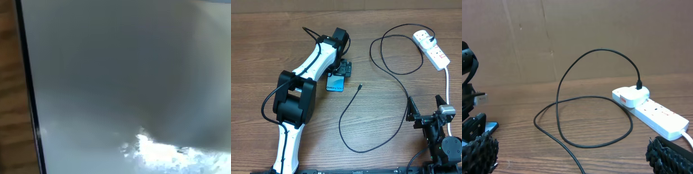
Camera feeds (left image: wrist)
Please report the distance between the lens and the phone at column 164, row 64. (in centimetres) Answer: Approx. 7.4 centimetres.
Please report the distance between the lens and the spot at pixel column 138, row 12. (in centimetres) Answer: Approx. 6.9 centimetres.
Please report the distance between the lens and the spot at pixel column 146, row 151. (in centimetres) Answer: Approx. 8.7 centimetres.
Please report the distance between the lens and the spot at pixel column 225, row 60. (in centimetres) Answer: Approx. 7.1 centimetres.
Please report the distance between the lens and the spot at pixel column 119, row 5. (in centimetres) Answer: Approx. 6.8 centimetres.
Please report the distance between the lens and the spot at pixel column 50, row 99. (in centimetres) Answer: Approx. 8.2 centimetres.
